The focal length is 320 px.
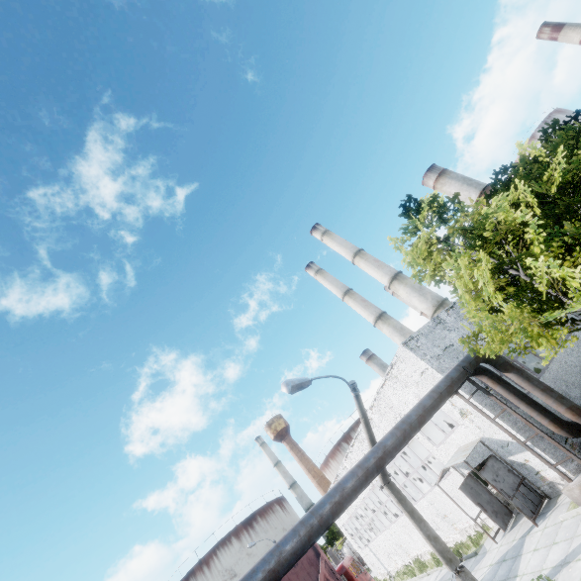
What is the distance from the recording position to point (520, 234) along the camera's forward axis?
9713 mm

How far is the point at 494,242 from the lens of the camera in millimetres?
9661

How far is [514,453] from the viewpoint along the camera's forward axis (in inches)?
513

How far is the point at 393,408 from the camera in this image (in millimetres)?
17922

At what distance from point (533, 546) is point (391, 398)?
7.98m

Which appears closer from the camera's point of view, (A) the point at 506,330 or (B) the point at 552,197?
(A) the point at 506,330

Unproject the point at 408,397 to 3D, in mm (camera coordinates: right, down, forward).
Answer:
(6288, 5698, 16659)

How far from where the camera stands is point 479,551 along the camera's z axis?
1452 cm

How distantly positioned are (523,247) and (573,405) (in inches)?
243

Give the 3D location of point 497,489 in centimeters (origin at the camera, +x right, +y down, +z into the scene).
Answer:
(832, 799, 1249)

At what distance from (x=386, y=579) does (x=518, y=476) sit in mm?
21920

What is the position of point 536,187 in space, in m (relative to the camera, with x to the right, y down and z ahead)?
(8.58, -3.55, 11.16)

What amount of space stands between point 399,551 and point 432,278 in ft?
78.1

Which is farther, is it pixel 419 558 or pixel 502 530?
pixel 419 558

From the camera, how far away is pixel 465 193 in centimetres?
7376

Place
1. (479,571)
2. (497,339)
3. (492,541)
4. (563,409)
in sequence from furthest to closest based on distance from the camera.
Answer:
(492,541), (479,571), (563,409), (497,339)

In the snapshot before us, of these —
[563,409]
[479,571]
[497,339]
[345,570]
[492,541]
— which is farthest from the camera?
[345,570]

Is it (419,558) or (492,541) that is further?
(419,558)

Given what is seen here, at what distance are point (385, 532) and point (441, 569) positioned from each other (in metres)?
8.15

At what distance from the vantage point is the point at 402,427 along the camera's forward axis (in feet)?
33.1

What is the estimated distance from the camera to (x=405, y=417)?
10.5 m

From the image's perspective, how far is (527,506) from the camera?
41.1 feet

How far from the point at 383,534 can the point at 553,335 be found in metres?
23.2
